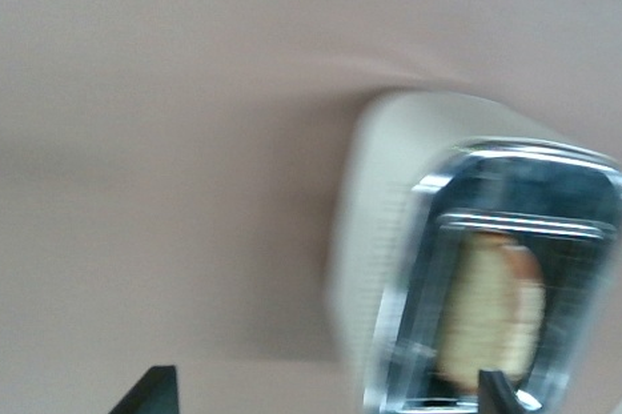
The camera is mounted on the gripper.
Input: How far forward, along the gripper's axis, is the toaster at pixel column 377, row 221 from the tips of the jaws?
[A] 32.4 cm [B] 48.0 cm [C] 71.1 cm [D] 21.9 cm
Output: D
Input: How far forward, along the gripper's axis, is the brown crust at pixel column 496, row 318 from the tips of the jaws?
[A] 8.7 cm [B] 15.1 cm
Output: B
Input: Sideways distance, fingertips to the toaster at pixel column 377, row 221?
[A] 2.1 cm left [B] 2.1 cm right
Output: B
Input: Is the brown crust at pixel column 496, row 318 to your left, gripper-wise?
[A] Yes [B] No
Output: B
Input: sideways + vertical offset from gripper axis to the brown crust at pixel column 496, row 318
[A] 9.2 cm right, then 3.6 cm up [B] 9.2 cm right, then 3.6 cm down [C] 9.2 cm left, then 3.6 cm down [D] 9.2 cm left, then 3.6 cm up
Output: B
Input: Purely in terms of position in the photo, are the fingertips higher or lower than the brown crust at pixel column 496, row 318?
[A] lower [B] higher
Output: A
